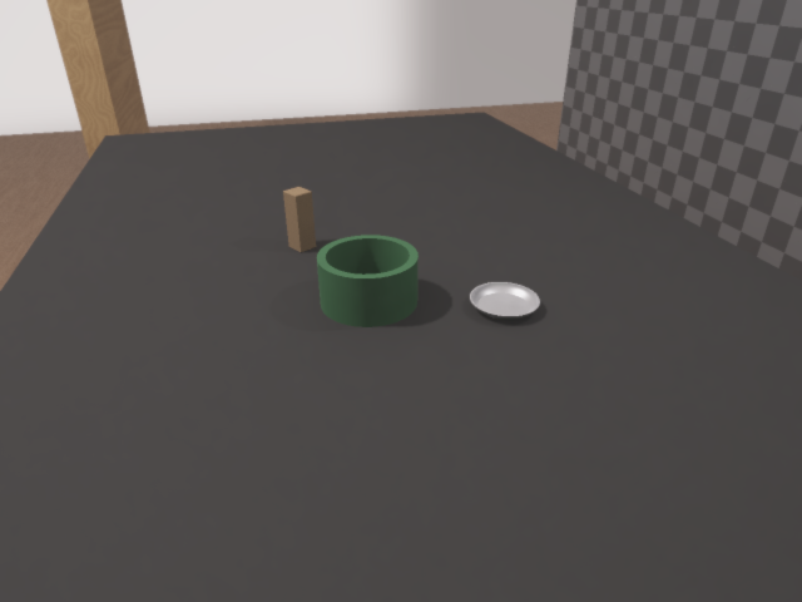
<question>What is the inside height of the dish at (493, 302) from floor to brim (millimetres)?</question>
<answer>~8 mm.</answer>
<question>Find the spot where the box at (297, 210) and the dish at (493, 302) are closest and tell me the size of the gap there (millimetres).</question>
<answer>~202 mm.</answer>
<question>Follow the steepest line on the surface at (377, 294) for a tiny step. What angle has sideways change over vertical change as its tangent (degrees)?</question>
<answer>~0 degrees.</answer>
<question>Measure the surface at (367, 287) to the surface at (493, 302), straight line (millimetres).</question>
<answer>~125 mm.</answer>
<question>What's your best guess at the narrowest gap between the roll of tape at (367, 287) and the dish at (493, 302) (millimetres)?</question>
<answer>~48 mm.</answer>
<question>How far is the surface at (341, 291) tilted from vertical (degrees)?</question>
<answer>~0 degrees.</answer>
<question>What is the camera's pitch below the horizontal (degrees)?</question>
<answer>~30 degrees.</answer>
